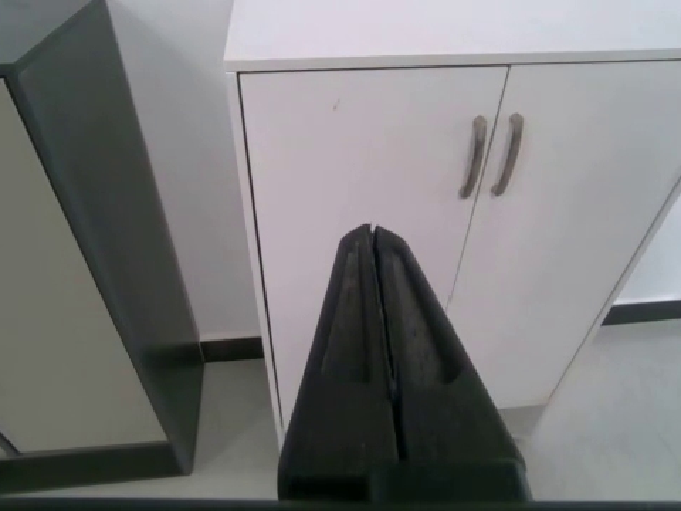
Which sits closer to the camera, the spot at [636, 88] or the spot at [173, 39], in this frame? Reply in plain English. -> The spot at [636, 88] is nearer the lens.
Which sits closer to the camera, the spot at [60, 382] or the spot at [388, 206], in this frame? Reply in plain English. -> The spot at [388, 206] is nearer the lens.
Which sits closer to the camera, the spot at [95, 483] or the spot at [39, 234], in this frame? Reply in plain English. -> The spot at [39, 234] is nearer the lens.
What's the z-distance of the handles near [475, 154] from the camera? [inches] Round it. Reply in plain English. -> It's about 20 in away.
